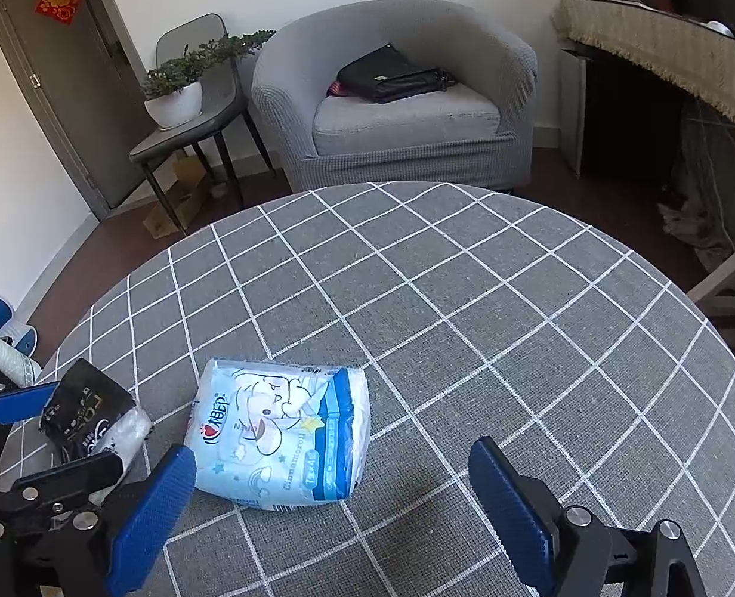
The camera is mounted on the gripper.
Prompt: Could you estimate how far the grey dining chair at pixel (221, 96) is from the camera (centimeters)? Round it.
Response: 118 centimetres

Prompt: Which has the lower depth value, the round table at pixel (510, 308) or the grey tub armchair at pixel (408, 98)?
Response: the round table

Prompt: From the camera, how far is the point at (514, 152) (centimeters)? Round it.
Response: 87 centimetres

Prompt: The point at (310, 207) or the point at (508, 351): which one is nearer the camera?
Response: the point at (508, 351)

